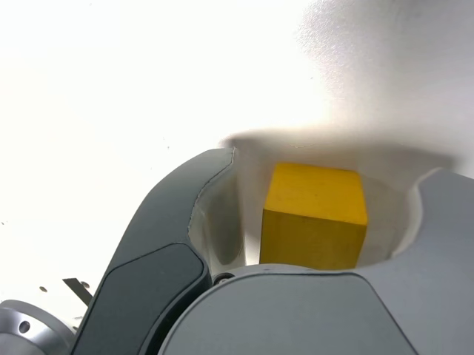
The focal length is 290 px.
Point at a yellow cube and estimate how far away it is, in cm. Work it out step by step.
Pixel: (315, 214)
Edge pixels: (264, 211), (367, 223)
Size in the image = √((367 - 264)² + (223 - 211)²) = 104 px
Physical size ≈ 3.9 cm
Depth = focal length · physical size / size in the image = 290 · 3.9 / 104 = 10.9 cm
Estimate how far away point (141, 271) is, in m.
0.069
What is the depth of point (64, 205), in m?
0.211
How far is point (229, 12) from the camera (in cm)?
11.7
